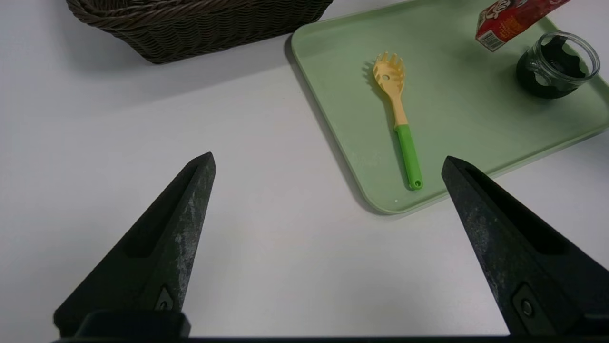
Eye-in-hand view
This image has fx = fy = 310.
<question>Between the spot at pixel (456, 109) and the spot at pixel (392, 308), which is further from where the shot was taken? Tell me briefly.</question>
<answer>My answer is the spot at pixel (456, 109).</answer>
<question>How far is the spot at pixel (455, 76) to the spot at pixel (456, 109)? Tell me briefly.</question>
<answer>I get 0.052 metres.</answer>
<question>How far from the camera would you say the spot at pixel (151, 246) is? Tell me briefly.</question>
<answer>Roughly 0.078 metres.</answer>
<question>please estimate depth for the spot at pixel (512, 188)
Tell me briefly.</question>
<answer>The camera is 0.349 metres from the spot at pixel (512, 188).</answer>
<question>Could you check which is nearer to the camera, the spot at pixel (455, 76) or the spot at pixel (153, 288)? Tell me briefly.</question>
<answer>The nearer one is the spot at pixel (153, 288).</answer>
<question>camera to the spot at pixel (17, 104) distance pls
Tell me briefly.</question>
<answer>Close to 0.335 metres.</answer>
